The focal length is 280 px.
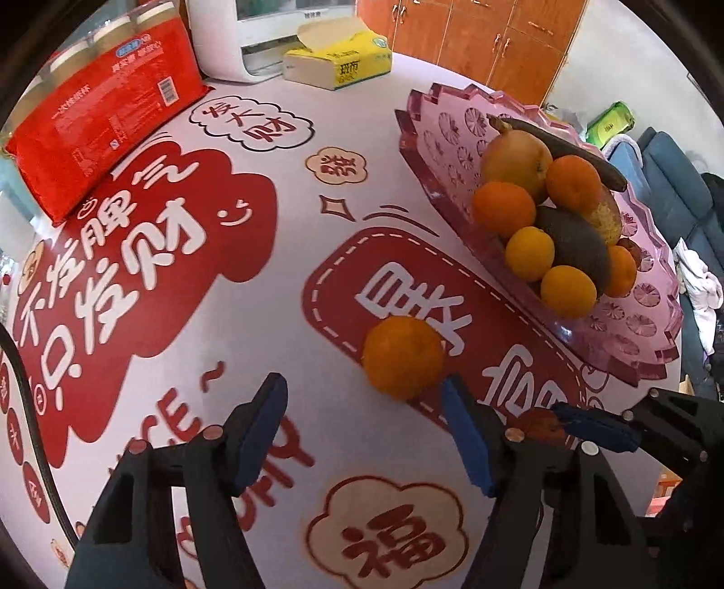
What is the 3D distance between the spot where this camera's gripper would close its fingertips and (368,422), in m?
0.025

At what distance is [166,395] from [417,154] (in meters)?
0.188

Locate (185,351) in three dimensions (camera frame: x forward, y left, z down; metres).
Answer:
(0.139, 0.102, 0.026)

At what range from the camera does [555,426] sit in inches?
4.04

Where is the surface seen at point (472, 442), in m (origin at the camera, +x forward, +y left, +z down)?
(0.078, -0.037, 0.044)

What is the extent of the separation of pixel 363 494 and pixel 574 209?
22.0cm

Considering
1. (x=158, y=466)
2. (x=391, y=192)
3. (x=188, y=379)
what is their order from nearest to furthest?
(x=158, y=466) → (x=188, y=379) → (x=391, y=192)

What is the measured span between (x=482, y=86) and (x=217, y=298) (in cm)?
53.2

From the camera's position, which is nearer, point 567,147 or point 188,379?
point 188,379

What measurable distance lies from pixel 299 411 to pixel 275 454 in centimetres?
2.7

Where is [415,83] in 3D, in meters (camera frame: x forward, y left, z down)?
(0.308, -0.082, -0.331)

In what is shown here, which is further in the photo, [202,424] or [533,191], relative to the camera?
[533,191]

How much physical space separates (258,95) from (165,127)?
0.132 m

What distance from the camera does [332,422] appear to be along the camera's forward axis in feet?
0.434

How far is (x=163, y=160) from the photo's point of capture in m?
0.209

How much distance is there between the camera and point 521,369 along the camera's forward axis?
150mm

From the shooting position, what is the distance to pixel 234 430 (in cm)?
7.4

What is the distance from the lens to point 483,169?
179 millimetres

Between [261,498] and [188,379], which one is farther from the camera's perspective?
[188,379]

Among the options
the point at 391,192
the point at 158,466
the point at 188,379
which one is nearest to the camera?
the point at 158,466

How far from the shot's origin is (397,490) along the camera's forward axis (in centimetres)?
11.9

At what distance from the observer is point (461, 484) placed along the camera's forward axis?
12.1 centimetres

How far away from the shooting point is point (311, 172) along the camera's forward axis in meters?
0.202

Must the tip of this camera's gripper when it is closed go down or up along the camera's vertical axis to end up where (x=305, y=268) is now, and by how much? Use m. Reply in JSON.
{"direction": "up", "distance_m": 0.058}

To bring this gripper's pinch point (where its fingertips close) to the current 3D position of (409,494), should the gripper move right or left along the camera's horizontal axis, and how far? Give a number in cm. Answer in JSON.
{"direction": "right", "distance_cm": 2.6}

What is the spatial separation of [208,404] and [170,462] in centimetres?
7.2

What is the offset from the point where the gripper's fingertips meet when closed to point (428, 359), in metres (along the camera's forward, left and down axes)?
(-0.011, -0.031, -0.011)
